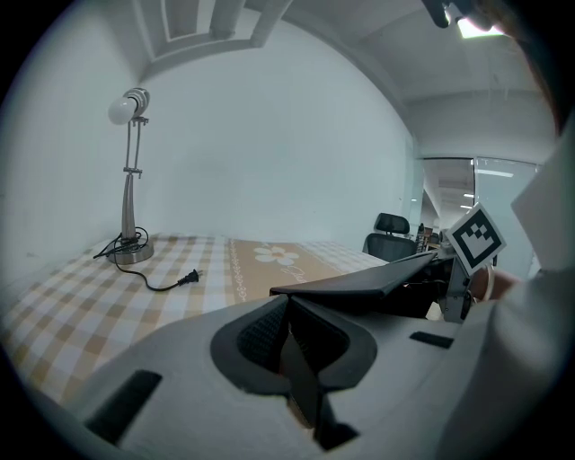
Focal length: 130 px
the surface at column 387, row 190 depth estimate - 1.144 meters.
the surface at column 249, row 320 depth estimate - 0.066 meters.
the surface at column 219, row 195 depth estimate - 0.531 meters.
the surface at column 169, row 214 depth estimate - 0.450 meters.
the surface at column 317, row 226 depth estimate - 0.801 meters.
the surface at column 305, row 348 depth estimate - 0.081 meters.
